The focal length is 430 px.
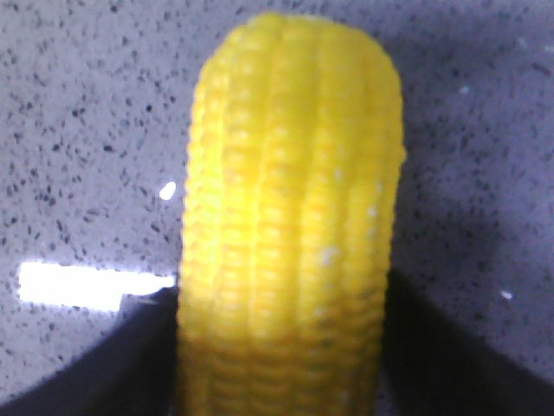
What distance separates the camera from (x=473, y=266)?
0.129 meters

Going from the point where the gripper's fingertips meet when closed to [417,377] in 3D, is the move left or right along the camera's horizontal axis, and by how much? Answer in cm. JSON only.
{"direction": "right", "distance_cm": 2.7}

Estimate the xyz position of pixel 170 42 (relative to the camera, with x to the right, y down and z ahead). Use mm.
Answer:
(-31, -47, 129)

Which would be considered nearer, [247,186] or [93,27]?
[247,186]

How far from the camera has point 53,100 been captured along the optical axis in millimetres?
129

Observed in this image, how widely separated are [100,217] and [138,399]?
6.4 centimetres

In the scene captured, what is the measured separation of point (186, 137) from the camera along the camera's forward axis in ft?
0.424

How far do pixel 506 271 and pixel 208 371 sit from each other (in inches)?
3.73

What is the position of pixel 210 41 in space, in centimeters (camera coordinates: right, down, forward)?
(-1.9, -4.7, 12.9)

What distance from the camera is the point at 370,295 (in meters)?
0.087

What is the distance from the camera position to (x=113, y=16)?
0.129 m

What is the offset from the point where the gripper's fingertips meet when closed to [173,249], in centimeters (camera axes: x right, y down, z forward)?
(-3.4, -1.6, 1.3)

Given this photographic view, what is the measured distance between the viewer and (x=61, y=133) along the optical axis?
129 mm

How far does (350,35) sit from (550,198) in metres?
0.086

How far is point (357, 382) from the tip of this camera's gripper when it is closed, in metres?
0.034

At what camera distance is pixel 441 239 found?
5.08 inches

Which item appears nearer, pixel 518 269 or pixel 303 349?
pixel 303 349

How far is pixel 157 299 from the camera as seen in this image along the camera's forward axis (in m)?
0.103

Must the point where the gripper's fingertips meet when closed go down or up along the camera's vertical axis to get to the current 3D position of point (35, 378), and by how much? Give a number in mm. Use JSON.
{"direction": "down", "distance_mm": 23}

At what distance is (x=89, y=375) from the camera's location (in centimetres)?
7.4

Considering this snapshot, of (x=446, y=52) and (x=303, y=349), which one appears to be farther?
(x=446, y=52)

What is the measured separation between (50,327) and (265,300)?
0.083 metres

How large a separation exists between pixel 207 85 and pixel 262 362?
0.058m

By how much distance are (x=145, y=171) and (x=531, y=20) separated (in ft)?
0.409

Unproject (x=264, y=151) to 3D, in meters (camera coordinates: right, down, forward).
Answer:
(-0.002, -0.009, 0.082)
